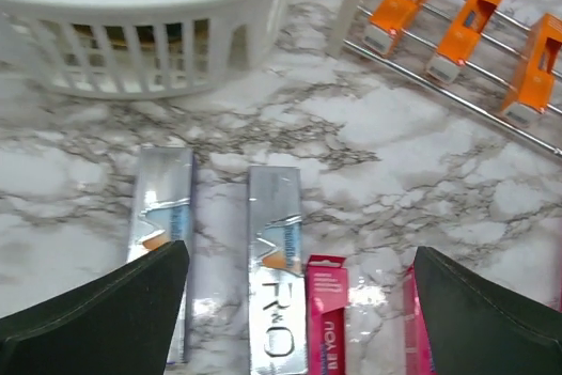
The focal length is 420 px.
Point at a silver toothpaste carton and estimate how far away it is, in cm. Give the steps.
Pixel: (277, 316)
Endpoints: (248, 272), (302, 271)
Span in the image = sqrt((302 - 248)**2 + (272 - 271)**2) = 54 px
Physical span ~ 4.7 cm
Distance from the camera = focal length * physical span / span in the image = 420 * 4.7 / 54 = 36.6 cm
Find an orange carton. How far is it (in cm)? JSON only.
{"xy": [393, 17], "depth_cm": 46.3}
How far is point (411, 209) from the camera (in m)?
0.458
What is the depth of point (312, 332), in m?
0.355
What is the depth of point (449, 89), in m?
0.531
